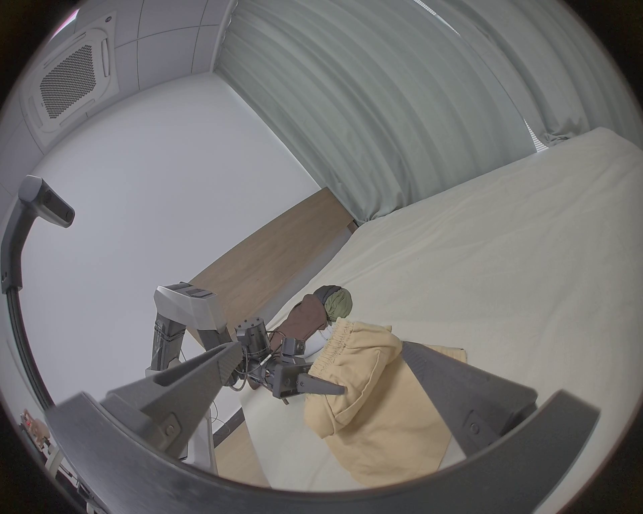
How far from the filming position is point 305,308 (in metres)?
0.699

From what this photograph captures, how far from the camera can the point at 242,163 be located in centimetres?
120.4

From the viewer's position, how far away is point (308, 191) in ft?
4.856

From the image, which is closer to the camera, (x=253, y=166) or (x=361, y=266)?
(x=361, y=266)

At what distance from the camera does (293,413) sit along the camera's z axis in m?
0.333

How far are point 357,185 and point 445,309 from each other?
4.077 ft

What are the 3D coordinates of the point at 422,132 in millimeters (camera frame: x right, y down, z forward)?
(611, -747, 807)

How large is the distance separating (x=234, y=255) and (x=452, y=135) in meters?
1.488

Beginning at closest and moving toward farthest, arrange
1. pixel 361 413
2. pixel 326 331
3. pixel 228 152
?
pixel 361 413
pixel 326 331
pixel 228 152

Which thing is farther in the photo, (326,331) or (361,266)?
(361,266)

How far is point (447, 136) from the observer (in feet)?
2.393

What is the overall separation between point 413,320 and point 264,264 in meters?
0.937

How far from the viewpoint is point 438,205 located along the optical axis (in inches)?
31.22

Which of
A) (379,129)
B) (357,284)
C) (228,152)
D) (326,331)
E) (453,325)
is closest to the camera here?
(453,325)

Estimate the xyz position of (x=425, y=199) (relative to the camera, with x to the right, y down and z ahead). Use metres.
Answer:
(0.696, -0.383, 1.013)

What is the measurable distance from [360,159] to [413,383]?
134.4 cm

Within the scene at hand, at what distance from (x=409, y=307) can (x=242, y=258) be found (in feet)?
3.163

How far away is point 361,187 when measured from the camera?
1.341 meters

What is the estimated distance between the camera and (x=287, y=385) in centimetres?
22.0

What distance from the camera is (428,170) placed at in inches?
37.05

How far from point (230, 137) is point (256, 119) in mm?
378

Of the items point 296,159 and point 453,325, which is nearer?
point 453,325

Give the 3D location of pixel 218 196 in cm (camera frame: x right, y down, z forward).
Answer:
(-71.5, -42.7, 106.9)
